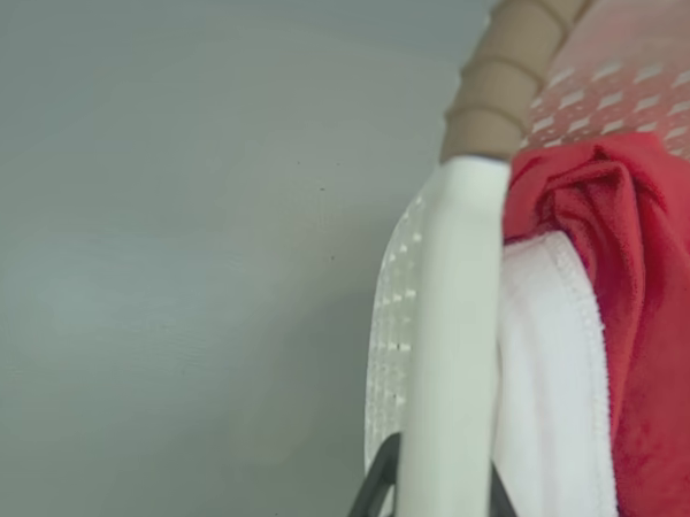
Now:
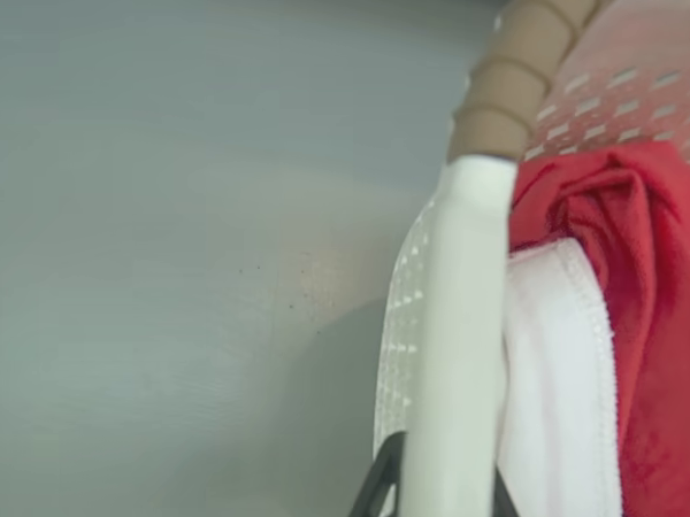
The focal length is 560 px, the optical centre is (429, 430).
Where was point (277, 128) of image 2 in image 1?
out of view
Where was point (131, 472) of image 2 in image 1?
[140, 168]
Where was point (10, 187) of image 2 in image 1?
out of view
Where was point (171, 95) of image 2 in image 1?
out of view
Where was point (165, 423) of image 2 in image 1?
[159, 138]
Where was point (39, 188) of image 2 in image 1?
out of view
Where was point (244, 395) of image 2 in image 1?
[207, 125]
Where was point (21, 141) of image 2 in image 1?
out of view
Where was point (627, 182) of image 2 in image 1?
moved
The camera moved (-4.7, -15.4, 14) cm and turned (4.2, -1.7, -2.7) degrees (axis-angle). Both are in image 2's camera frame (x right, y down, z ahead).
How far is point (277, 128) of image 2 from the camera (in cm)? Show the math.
Same point in image 1: out of view, so can't triangulate
Estimated depth: about 20.9 cm
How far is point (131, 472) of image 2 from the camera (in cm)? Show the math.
Same point in image 1: (140, 168)
Lens distortion: too large to triangulate
Estimated depth: about 19.9 cm
